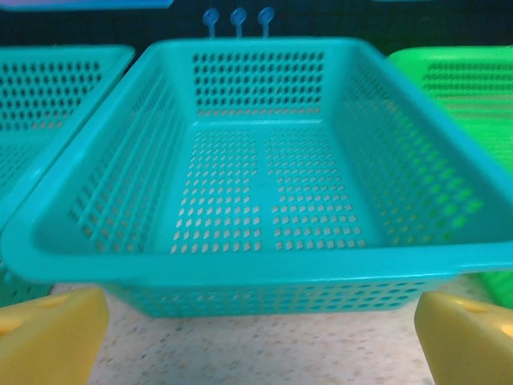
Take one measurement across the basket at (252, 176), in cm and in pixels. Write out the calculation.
Physical span ≈ 25.8 cm
Opposite edges: (42, 180), (505, 173)
Apparent span = √((505 - 42)² + (180 - 173)²) = 463 px
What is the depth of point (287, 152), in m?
0.38
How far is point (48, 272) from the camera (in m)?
0.13
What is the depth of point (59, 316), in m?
0.07
